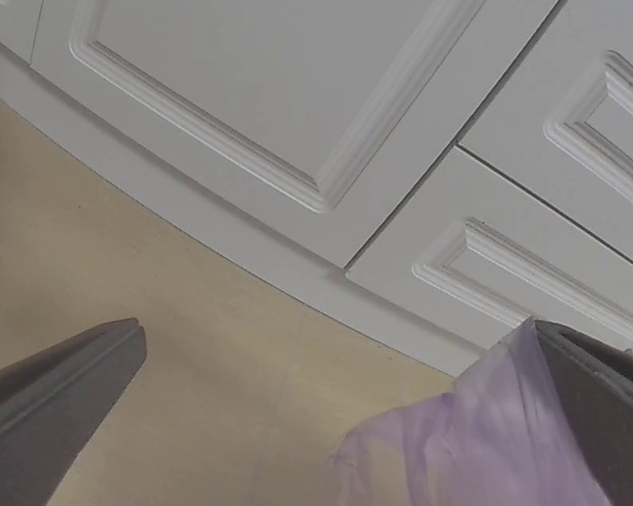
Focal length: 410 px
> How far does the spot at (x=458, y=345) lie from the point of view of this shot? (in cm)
Maybe 48.8 cm.
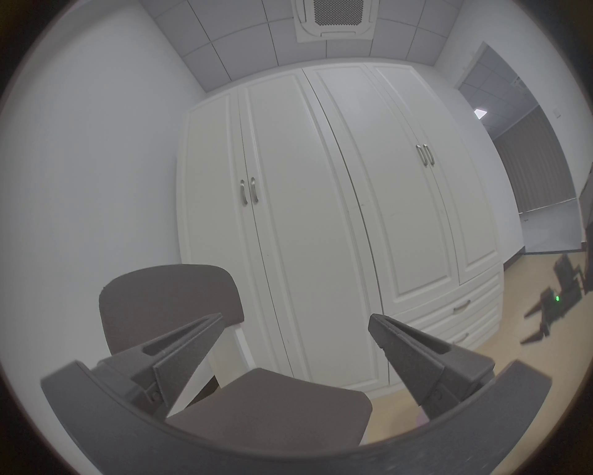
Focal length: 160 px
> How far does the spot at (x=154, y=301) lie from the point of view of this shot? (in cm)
Maybe 28.5 cm.
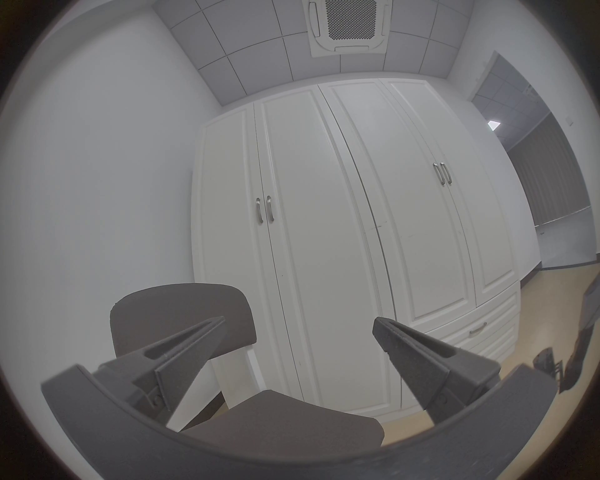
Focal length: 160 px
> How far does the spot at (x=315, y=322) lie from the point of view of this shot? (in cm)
Maybe 54.6 cm.
